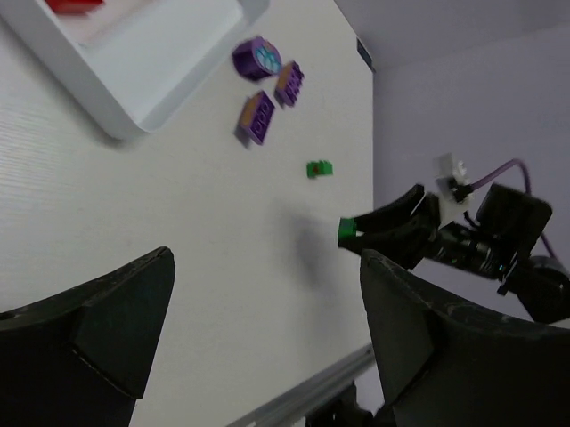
<question>Scanning this photo from top to bottom, which of the purple lego at <256, 57> or the small green lego at <315, 168> do you reach last?</question>
<answer>the small green lego</answer>
<question>If a horizontal line swept down the image from its top edge, which would it touch first, the purple lego at <256, 57> or the small green lego at <315, 168>?</question>
<answer>the purple lego</answer>
